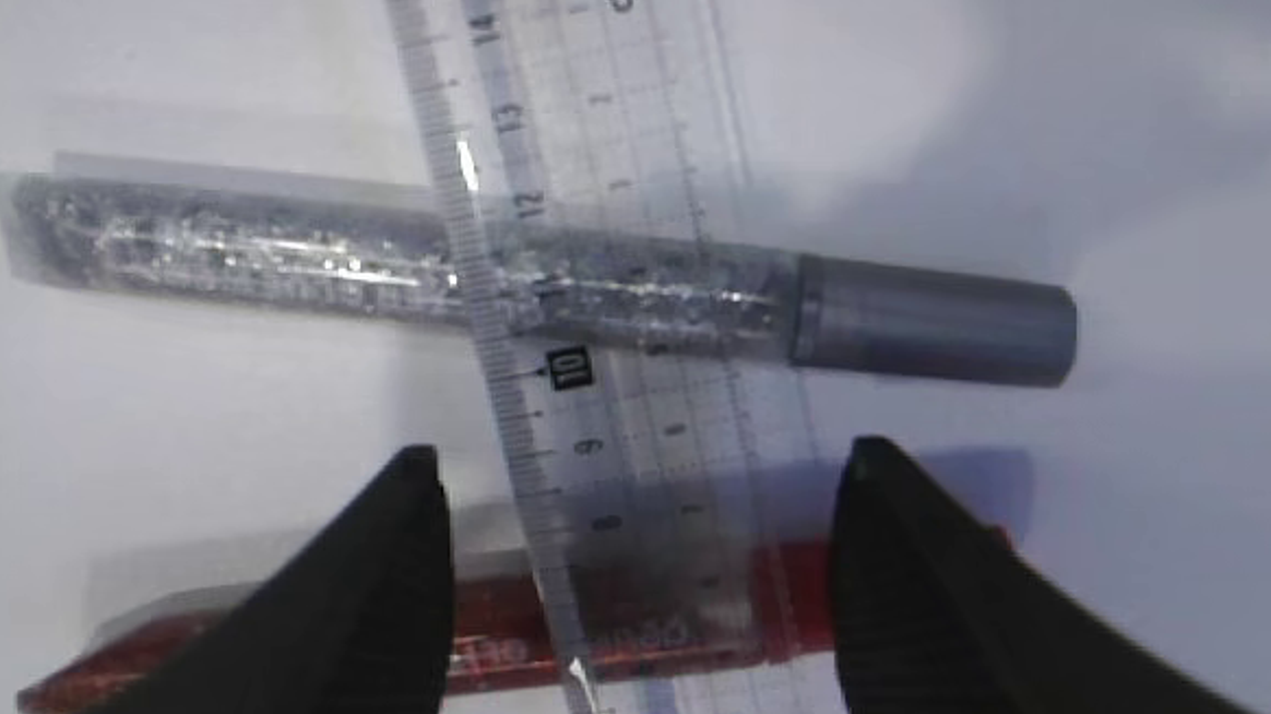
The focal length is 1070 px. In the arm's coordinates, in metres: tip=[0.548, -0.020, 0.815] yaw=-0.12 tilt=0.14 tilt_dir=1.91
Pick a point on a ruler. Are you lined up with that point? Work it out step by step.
Ruler: pixel (586, 308)
Where the gripper would land: (637, 426)
Offset right in the image ≈ -0.006 m
Offset up in the image ≈ 0.015 m
Image right, in the arm's axes = (cos(yaw), sin(yaw)) = (cos(-0.12), sin(-0.12)) = (0.993, -0.120)
Image up, in the arm's axes = (-sin(yaw), cos(yaw)) = (0.120, 0.993)
Move = offset right * image right + offset up * image up = -0.006 * (0.993, -0.120) + 0.015 * (0.120, 0.993) = (-0.004, 0.016) m
Goal = tip + move = (0.548, -0.020) + (-0.004, 0.016) = (0.544, -0.004) m
Distance to move = sqrt((-0.004)^2 + 0.016^2) = 0.016 m
Lined up (within 0.02 m)? 0.016 < 0.02, so yes
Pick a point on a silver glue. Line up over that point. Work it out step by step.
Silver glue: pixel (531, 284)
Where the gripper would land: (637, 426)
Offset right in the image ≈ -0.012 m
Offset up in the image ≈ 0.018 m
Image right, in the arm's axes = (cos(yaw), sin(yaw)) = (cos(-0.12), sin(-0.12)) = (0.993, -0.120)
Image up, in the arm's axes = (-sin(yaw), cos(yaw)) = (0.120, 0.993)
Move = offset right * image right + offset up * image up = -0.012 * (0.993, -0.120) + 0.018 * (0.120, 0.993) = (-0.010, 0.019) m
Goal = tip + move = (0.548, -0.020) + (-0.010, 0.019) = (0.538, -0.001) m
Distance to move = sqrt((-0.010)^2 + 0.019^2) = 0.021 m
Already lined up (within 0.02 m)? 0.021 >= 0.02, so no
